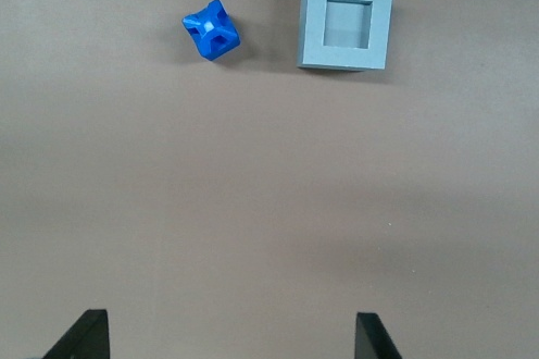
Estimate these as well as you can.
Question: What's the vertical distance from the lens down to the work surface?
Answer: 543 mm

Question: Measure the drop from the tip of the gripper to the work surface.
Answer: 399 mm

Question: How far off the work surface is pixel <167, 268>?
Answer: 0 mm

